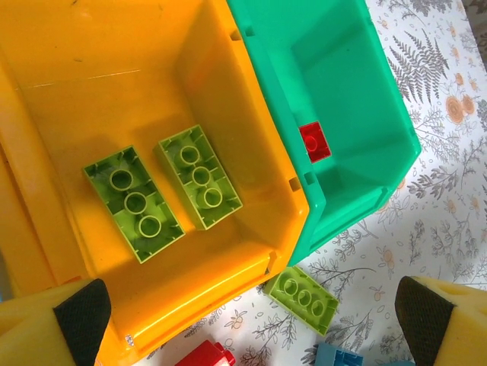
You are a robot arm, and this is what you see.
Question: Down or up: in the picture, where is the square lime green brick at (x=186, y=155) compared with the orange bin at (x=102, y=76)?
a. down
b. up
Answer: a. down

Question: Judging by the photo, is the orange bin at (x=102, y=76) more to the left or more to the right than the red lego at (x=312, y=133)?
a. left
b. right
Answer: a. left

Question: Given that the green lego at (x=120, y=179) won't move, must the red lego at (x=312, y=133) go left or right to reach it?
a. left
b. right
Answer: a. left

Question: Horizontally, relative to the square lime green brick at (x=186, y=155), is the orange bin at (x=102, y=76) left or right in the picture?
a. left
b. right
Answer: a. left

